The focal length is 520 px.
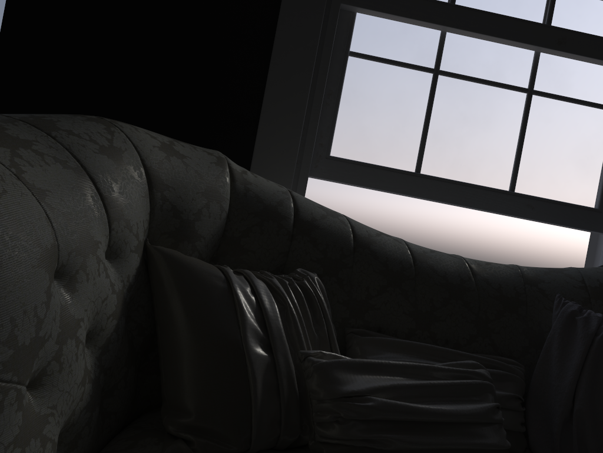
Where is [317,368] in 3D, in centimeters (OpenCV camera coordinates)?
(3, 28, 111)

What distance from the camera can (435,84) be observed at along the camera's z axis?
2.26m

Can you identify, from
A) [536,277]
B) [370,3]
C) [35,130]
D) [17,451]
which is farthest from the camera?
[370,3]

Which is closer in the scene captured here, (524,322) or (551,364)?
(551,364)

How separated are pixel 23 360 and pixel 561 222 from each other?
220 centimetres

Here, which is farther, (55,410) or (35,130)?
(35,130)

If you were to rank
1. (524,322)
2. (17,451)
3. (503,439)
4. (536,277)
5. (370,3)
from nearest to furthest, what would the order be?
1. (17,451)
2. (503,439)
3. (524,322)
4. (536,277)
5. (370,3)

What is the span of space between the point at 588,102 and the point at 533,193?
1.53 ft

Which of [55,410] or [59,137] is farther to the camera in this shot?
[59,137]

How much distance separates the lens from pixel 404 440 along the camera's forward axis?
104 cm

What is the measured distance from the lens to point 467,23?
2.19 metres

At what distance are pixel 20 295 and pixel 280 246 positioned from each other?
0.89m

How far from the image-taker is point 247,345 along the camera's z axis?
3.67 ft

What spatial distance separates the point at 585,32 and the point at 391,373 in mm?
1898

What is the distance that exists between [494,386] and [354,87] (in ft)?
4.64

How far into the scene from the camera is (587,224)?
90.2 inches

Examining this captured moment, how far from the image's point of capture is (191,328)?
3.69ft

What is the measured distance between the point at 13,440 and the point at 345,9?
2.03m

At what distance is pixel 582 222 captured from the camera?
7.51 ft

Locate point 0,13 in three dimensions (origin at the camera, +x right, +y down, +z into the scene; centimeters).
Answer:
(-145, -107, 251)

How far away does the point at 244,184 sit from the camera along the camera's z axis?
1.54 metres

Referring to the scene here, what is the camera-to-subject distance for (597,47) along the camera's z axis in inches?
87.8

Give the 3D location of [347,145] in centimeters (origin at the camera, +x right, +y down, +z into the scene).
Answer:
(20, -39, 225)
